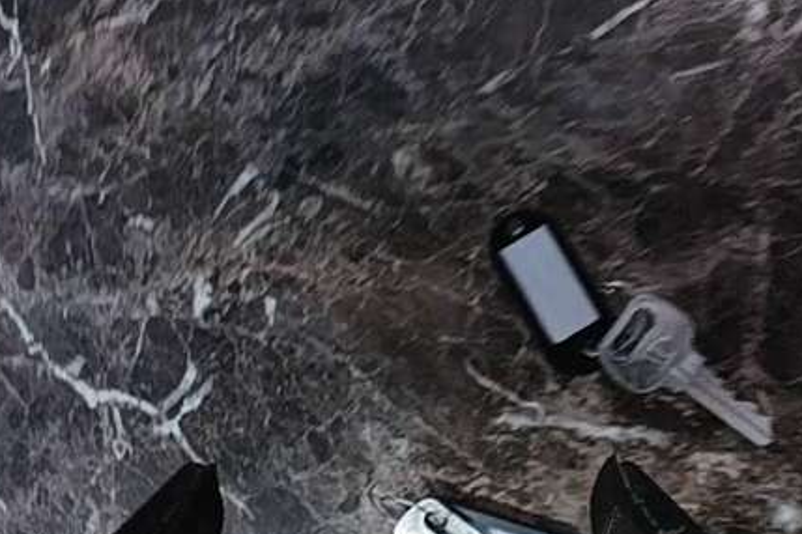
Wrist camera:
(1) side-to-side offset of the key located at (649, 351) from fingertips
Measure in cm.
Solution: right: 6.3
(2) how far forward along the approach axis is the key located at (649, 351) relative to the finger tips
Measure in cm. Leave out the unit.
Solution: 5.7
